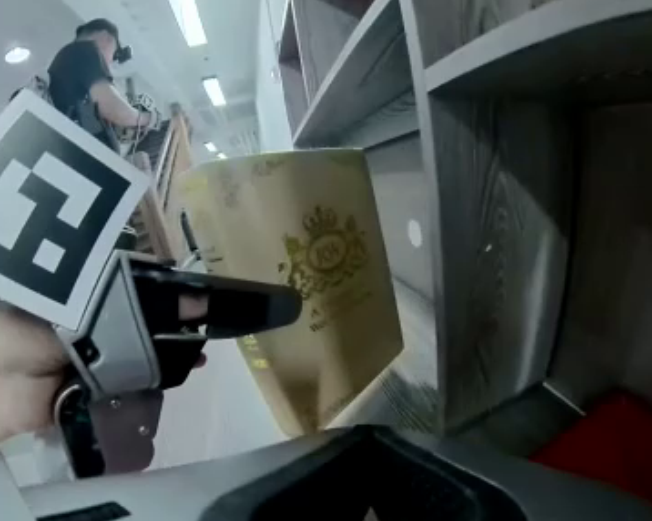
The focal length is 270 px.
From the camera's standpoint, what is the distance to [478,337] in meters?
0.171

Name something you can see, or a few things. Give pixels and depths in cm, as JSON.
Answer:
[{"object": "book", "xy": [317, 277], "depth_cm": 21.1}]

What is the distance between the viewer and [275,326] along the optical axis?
0.172 metres

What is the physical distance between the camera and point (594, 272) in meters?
0.160

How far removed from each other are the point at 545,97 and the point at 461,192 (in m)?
0.088

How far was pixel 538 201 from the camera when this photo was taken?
6.07 inches

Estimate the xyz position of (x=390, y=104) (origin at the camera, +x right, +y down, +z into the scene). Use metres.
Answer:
(0.090, -0.238, 0.385)

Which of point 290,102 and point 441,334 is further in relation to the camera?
point 290,102

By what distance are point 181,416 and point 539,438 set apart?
414 mm

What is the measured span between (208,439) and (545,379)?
1.256 feet

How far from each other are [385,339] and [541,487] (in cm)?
22.0

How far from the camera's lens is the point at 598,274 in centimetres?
15.6

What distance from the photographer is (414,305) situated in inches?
17.48

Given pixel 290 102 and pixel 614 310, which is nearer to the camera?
pixel 614 310

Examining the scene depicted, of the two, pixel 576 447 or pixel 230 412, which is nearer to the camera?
pixel 576 447

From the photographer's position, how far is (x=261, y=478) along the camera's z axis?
0.206 ft

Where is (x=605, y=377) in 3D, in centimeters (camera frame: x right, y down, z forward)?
(24.0, 9.8, 15.0)

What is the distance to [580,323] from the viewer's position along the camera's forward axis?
0.178 m
